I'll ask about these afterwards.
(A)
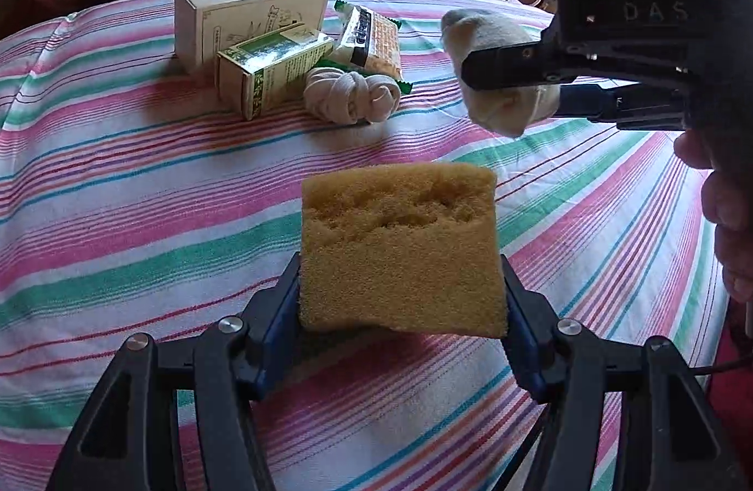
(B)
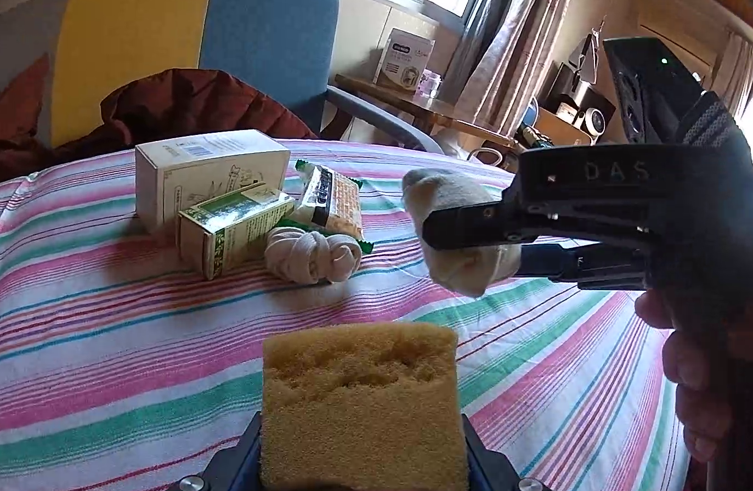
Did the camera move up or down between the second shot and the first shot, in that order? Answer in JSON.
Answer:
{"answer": "down"}
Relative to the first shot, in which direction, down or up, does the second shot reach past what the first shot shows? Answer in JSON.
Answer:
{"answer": "up"}
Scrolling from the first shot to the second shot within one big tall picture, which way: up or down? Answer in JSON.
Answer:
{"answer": "up"}
